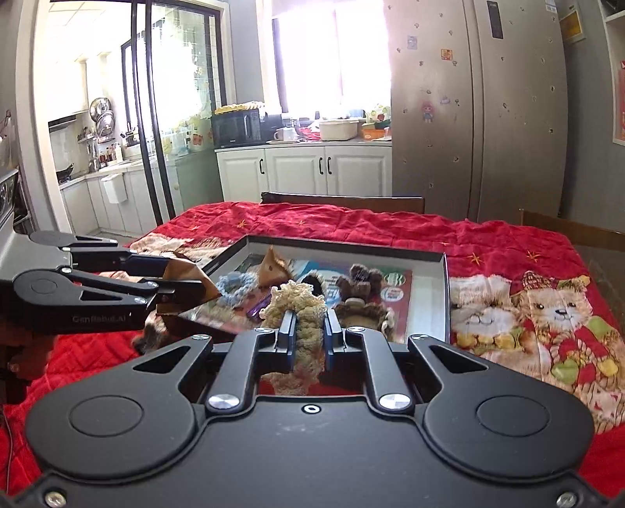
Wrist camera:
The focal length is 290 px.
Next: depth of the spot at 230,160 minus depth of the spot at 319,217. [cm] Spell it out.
one hundred forty-nine centimetres

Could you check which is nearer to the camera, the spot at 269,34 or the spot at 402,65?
the spot at 402,65

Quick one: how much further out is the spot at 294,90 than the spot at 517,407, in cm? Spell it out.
two hundred twelve centimetres

